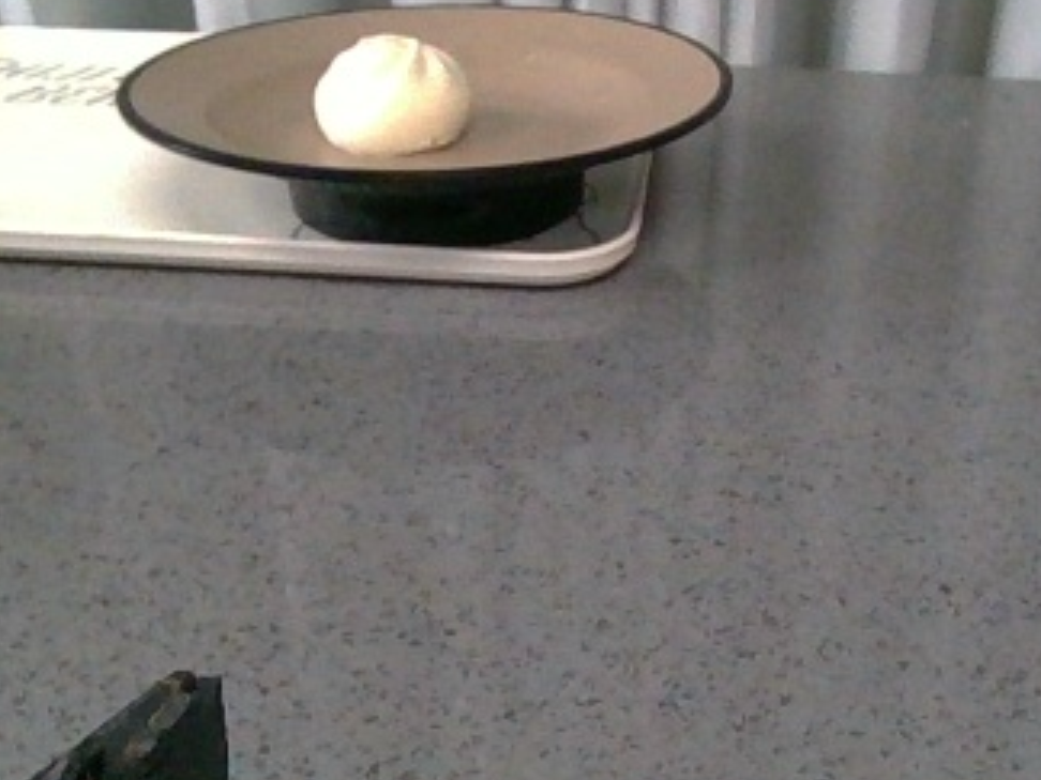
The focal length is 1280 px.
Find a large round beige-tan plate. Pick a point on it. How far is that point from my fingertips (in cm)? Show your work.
Where the fingertips would meet: pixel (715, 713), depth: about 10.0 cm
Large round beige-tan plate: pixel (573, 88), depth: about 55.6 cm
Ahead = object depth - fingertip depth = 55.6 - 10.0 = 45.6 cm
Right of the fingertips: about -2.6 cm
Down from the fingertips: about -17.0 cm
Total distance = sqrt(ahead^2 + right^2 + down^2) = sqrt(45.6^2 + (-2.6)^2 + (-17.0)^2) = 48.7 cm
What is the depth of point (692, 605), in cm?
29.2
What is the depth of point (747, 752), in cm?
25.1
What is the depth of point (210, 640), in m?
0.280
